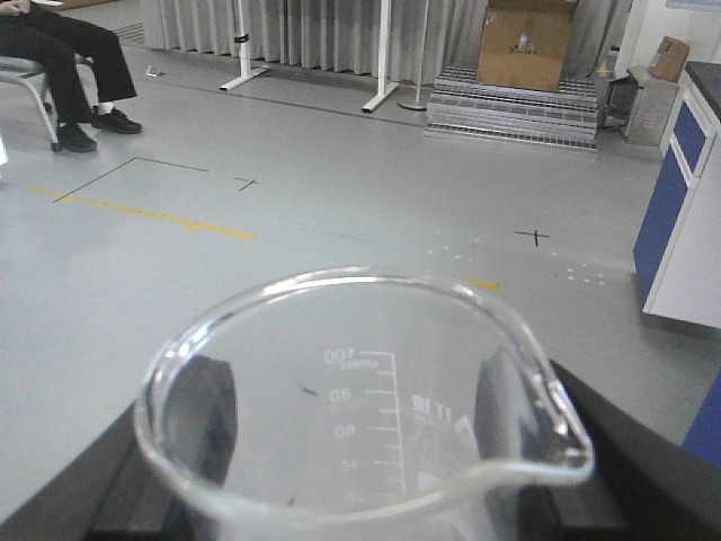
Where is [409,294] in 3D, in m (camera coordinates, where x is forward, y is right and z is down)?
(0.121, 0.011, 0.009)

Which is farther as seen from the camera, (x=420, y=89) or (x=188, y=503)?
(x=420, y=89)

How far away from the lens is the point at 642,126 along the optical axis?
3.286 meters

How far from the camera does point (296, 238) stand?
7.341ft

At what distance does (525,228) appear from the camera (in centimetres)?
238.9

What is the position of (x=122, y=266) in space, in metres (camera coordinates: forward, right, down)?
(2.020, -0.856, 0.047)

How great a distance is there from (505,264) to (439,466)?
209.0 cm

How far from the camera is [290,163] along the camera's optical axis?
9.439 feet

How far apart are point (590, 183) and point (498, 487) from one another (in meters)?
2.984

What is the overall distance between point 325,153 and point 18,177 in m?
1.463

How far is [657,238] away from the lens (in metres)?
1.780

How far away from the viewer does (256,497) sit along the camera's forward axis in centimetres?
12.3

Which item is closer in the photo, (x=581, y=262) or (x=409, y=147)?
(x=581, y=262)

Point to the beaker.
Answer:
[361, 373]

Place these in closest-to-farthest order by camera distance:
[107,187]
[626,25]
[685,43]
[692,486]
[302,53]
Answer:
[692,486]
[107,187]
[685,43]
[626,25]
[302,53]

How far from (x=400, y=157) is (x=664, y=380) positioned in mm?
1771

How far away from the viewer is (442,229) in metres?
2.349

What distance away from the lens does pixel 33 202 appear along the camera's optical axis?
240.0cm
